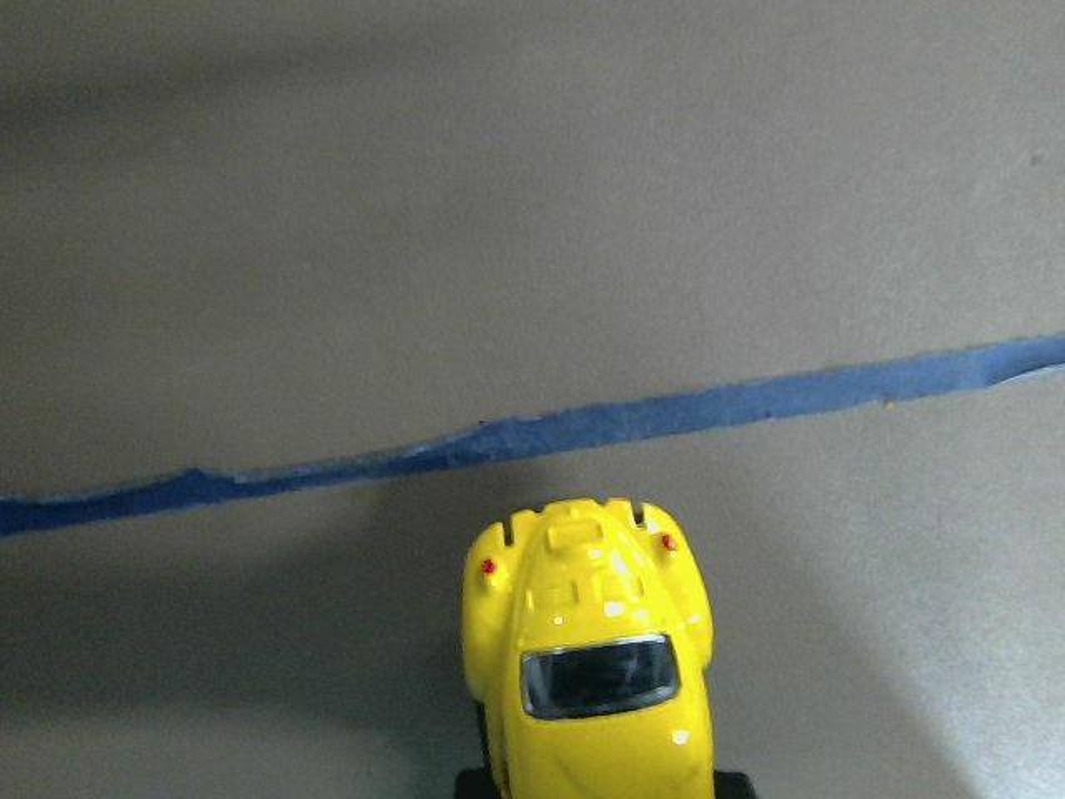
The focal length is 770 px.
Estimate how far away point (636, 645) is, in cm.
12.4
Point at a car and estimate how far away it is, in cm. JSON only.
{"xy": [586, 606], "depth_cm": 12.8}
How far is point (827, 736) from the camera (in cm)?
19.7
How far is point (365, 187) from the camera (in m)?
0.16
